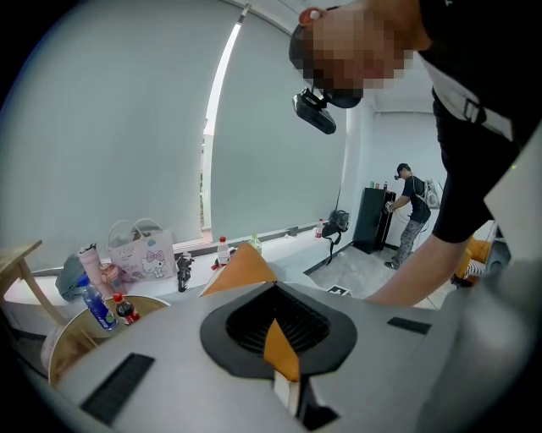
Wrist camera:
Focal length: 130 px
> So how far away from us is the cushion at (x=241, y=266) in this picture in inches?
15.3
> How far would I have to move to get from the cushion at (x=241, y=266) to the spot at (x=214, y=258) in a straight line in inches?
19.4
> Please report the distance between the lens and the spot at (x=227, y=124). Measure in inches.
24.9
> Does the spot at (x=167, y=188) appear deeper in the image than the spot at (x=258, y=153)?
Nope
> Distance from camera: which is greater, the spot at (x=214, y=258) or the spot at (x=359, y=202)?
spot at (x=359, y=202)
> How far does the camera sit from the spot at (x=366, y=187) in inches?
73.8
> Judging from the image, how far is the spot at (x=344, y=195) from the spot at (x=227, y=124) in inches?
66.6
